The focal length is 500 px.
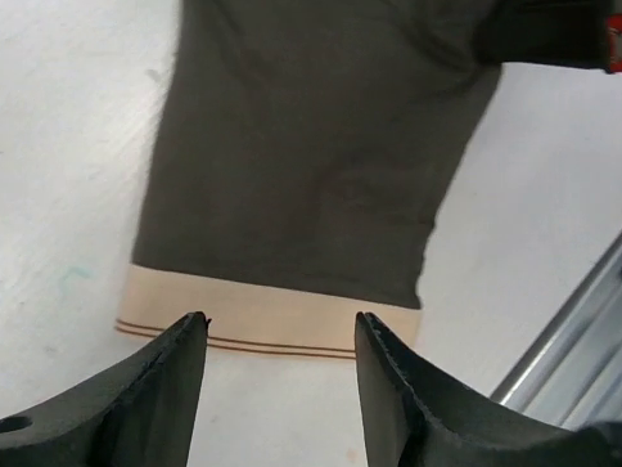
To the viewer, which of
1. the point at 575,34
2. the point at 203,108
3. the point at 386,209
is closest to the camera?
the point at 575,34

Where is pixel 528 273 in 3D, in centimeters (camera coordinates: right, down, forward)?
(13.5, 2.5, 31.0)

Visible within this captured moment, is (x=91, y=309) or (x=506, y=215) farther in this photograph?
(x=506, y=215)

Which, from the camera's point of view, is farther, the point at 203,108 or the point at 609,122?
the point at 609,122

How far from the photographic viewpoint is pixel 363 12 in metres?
0.265

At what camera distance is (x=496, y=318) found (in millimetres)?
306

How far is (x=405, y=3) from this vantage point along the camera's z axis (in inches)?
10.72

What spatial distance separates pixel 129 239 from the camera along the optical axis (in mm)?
246

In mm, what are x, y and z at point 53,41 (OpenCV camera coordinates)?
(-120, -89, 232)

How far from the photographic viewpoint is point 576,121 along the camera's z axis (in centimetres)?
31.4

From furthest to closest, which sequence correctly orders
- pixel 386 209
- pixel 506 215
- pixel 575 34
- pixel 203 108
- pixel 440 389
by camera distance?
pixel 506 215 > pixel 386 209 > pixel 203 108 > pixel 575 34 > pixel 440 389

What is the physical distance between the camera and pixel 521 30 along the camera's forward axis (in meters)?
0.218

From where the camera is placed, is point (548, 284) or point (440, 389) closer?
point (440, 389)

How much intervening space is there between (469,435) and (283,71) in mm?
223

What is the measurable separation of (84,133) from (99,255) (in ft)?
0.193

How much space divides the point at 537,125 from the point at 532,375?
15.6cm

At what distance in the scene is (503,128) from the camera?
29.9cm

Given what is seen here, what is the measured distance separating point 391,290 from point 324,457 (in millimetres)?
102

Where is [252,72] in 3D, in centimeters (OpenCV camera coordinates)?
(-3.0, -8.1, 25.3)

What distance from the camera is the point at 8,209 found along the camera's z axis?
0.758 feet

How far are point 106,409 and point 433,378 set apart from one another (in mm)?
58

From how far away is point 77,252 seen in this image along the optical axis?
24.0cm

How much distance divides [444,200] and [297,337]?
4.56 inches
